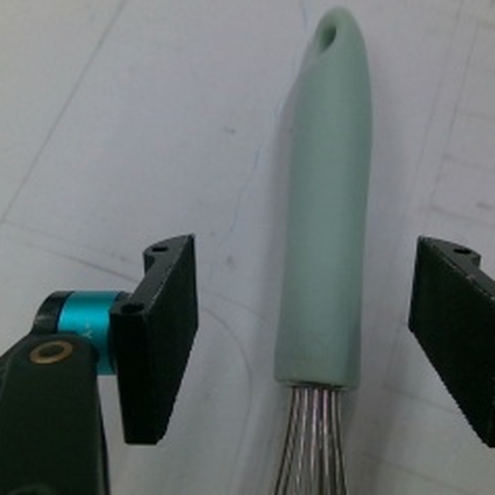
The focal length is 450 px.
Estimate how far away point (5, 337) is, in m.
0.14
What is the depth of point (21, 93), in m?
0.16
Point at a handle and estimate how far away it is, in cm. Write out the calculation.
Position in the image: (324, 207)
Edges: (289, 195), (366, 199)
Span in pixels = sqrt((366 - 289)**2 + (199 - 195)**2) = 77 px
Physical span ~ 2.2 cm
Depth = focal length * physical span / span in pixels = 450 * 2.2 / 77 = 12.9 cm
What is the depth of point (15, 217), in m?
0.15
